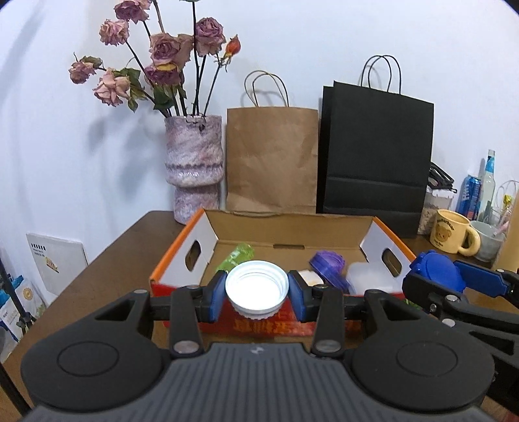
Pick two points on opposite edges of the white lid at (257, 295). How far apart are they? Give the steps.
Physical size ≈ 3.5 cm
Endpoints: (257, 260), (257, 319)
Size in pixels = 319 - 260 = 59 px
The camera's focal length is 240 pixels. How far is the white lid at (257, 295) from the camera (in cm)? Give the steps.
Depth = focal length · physical size / size in pixels = 240 · 3.5 / 59 = 14.2 cm
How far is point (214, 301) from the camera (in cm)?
10.7
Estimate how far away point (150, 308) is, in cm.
9.0
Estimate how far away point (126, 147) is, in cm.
58.5
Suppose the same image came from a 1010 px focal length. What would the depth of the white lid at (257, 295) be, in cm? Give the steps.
Depth = focal length · physical size / size in pixels = 1010 · 3.5 / 59 = 59.9 cm
